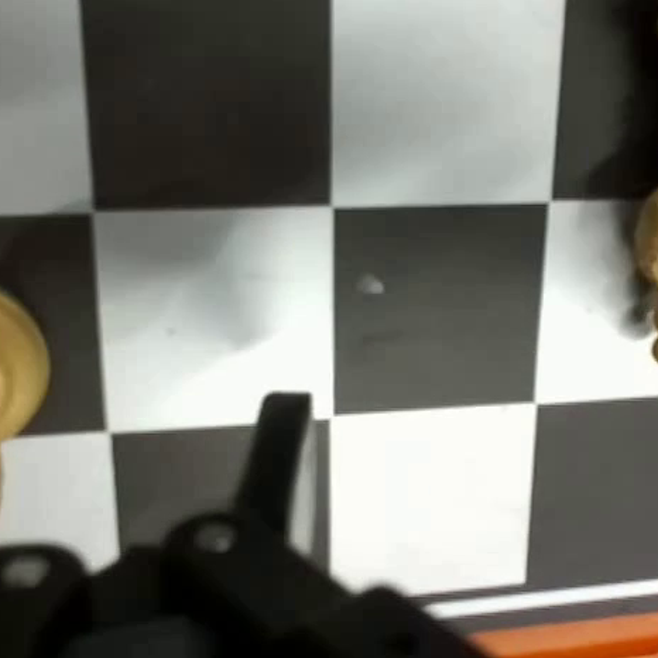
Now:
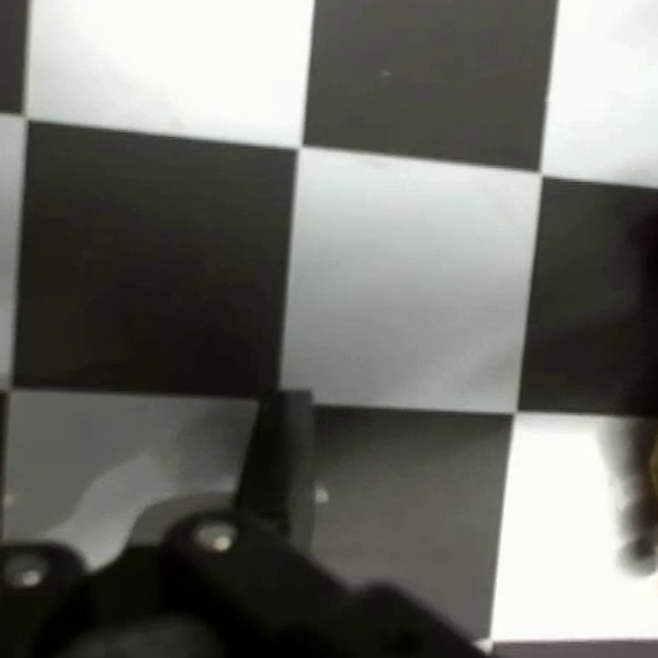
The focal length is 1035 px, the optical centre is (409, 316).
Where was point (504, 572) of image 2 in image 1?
[543, 342]
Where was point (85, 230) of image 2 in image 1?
[141, 61]
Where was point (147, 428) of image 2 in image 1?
[217, 238]
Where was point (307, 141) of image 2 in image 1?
out of view
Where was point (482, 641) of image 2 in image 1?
[528, 405]
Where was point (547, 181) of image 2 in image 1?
out of view
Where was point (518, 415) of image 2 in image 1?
[552, 203]
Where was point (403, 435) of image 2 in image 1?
[446, 229]
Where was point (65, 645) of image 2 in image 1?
on the gripper
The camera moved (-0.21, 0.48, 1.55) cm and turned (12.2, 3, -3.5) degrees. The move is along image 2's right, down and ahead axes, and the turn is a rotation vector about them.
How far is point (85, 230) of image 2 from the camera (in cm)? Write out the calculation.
Match in image 1: (141, 61)
Lens distortion: small
Corrected for the turn = (141, 61) rotated by (-12.2, -3, 3.5) degrees = (101, 267)
Disparity in y = 267 - 230 = 37 px
Pixels from centre = 267 - 316 = -49 px
Depth = (focal length × move down - pixels from centre × move ahead) / disparity = (1035 × 0.48 - (-49) × 1.55) / 37 = (496.8 - (-75.95)) / 37 = 572.75 / 37 = 15.5 cm
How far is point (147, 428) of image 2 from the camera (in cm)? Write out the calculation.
Match in image 1: (217, 238)
Lens distortion: small
Corrected for the turn = (217, 238) rotated by (-12.2, -3, 3.5) degrees = (157, 446)
Disparity in y = 446 - 428 = 18 px
Pixels from centre = 446 - 316 = 130 px
Depth = (focal length × move down - pixels from centre × move ahead) / disparity = (1035 × 0.48 - 130 × 1.55) / 18 = (496.8 - 201.5) / 18 = 295.3 / 18 = 16.4 cm
